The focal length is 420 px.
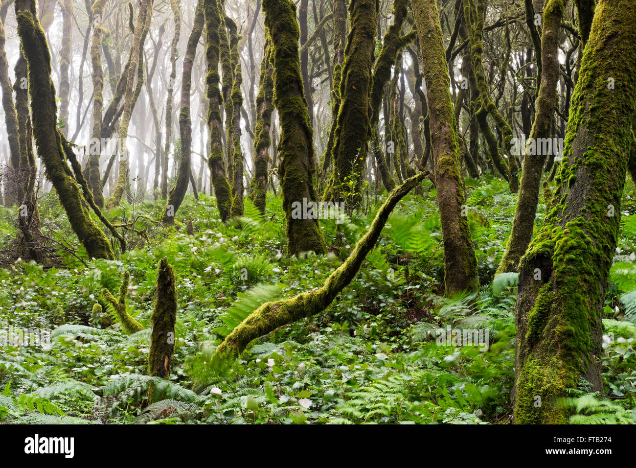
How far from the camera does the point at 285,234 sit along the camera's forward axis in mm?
7172

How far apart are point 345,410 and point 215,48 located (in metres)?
9.73

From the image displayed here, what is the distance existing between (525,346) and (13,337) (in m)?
4.18

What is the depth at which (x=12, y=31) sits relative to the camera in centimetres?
2872

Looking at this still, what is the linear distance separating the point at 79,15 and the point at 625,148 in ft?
122

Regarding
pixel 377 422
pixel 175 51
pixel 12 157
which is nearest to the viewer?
pixel 377 422

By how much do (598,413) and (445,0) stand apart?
50.8 ft

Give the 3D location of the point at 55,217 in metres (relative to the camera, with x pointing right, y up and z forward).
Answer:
(-7.85, 0.49, 12.42)

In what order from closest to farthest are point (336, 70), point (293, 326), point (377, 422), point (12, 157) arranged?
point (377, 422)
point (293, 326)
point (336, 70)
point (12, 157)

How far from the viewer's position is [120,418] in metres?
2.49

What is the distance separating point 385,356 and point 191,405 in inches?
62.6

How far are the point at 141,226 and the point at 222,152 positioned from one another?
2.97m

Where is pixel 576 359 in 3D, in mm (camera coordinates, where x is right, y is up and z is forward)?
(1390, -673, 2240)

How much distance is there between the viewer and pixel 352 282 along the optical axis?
5.04 metres

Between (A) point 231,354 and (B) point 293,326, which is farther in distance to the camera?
(B) point 293,326

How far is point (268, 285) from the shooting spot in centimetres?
439

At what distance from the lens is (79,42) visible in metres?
33.9

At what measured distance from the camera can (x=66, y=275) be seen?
6.40 metres

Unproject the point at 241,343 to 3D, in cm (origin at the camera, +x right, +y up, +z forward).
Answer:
(-62, -88, 334)

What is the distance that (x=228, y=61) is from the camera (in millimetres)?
10508

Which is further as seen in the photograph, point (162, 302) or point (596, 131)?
point (162, 302)

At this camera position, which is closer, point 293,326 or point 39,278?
point 293,326

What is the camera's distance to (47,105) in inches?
274
